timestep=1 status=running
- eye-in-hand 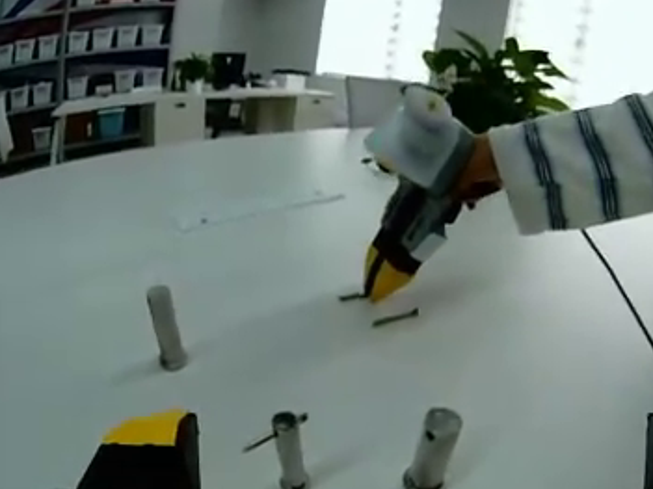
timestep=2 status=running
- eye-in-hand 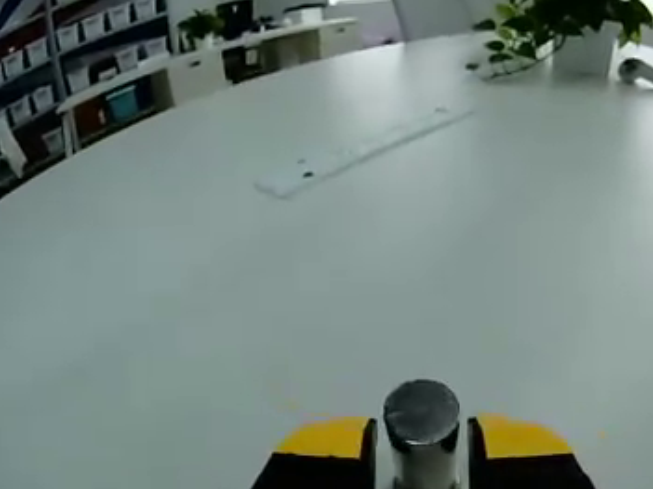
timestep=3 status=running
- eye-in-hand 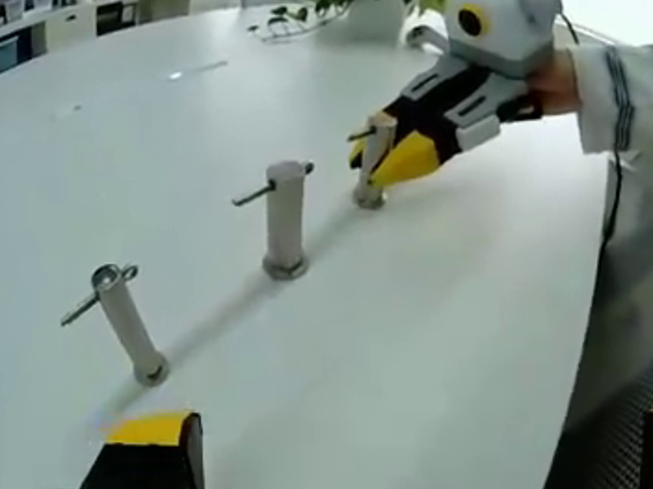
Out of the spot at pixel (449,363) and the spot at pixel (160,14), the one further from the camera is the spot at pixel (160,14).
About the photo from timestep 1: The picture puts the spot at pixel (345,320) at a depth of 0.36 metres.
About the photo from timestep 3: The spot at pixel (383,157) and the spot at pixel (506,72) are 0.11 metres apart.
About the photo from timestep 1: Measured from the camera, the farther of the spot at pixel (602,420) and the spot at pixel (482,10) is the spot at pixel (482,10).
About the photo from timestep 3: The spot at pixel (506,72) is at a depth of 0.25 metres.
